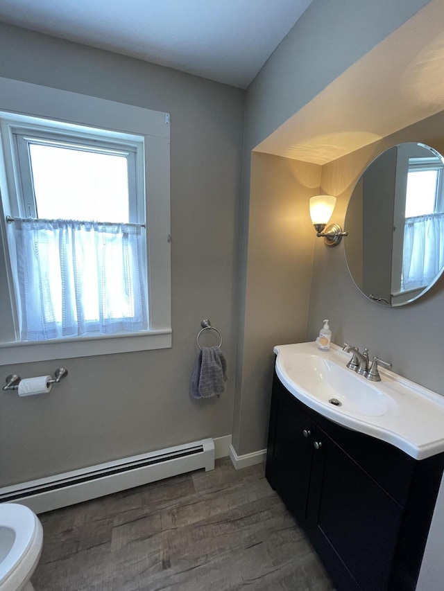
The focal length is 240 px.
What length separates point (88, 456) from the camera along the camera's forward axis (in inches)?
56.4

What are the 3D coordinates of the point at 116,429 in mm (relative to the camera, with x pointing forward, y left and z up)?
(1462, 643, -813)

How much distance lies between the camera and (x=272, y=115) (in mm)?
1125

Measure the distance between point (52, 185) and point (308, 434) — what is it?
1733 millimetres

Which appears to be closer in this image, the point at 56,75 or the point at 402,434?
the point at 402,434

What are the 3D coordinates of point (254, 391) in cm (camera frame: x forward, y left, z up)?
(161, -22, -64)

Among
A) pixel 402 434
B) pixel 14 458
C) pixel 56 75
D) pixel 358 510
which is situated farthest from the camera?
pixel 14 458

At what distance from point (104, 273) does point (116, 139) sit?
70 centimetres

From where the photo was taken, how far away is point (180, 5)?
915mm

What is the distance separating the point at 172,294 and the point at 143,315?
0.67 ft

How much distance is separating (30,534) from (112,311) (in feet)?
2.99

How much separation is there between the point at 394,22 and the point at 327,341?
48.9 inches

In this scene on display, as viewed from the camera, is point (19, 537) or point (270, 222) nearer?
point (19, 537)

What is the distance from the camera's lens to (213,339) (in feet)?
5.20

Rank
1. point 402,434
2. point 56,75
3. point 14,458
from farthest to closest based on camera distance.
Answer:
point 14,458 → point 56,75 → point 402,434

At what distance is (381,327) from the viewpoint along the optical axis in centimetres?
115

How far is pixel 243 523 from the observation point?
133cm

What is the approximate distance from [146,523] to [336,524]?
98cm

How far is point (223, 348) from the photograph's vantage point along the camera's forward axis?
1.61 meters

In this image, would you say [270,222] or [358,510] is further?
[270,222]

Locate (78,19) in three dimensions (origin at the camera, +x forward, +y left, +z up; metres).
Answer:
(0.98, 0.59, 1.13)

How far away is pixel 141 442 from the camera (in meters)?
1.54

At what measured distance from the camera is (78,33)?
3.44ft
